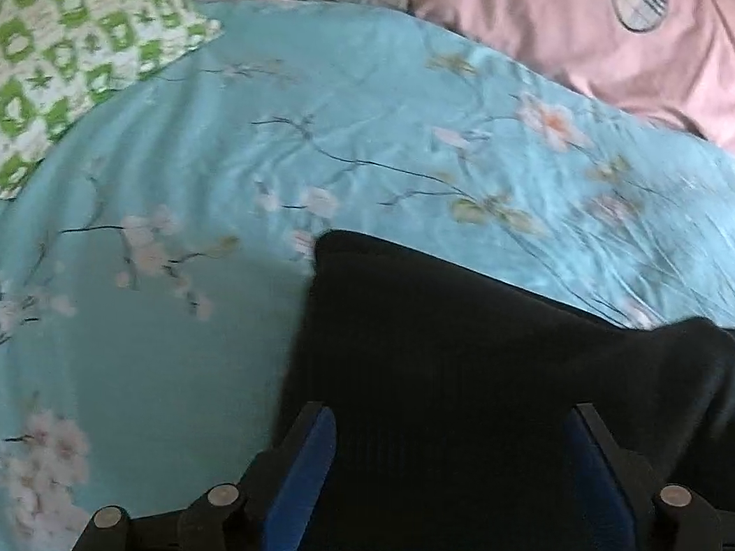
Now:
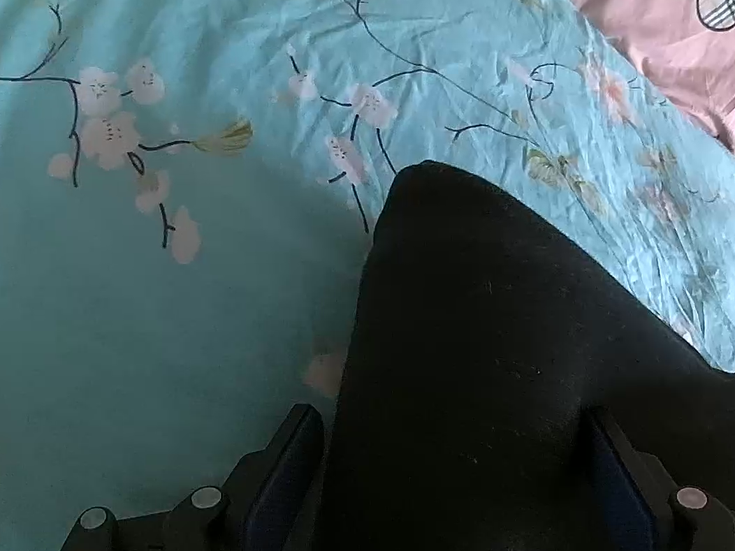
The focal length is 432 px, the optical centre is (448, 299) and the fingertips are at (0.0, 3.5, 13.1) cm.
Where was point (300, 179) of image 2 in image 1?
[273, 263]
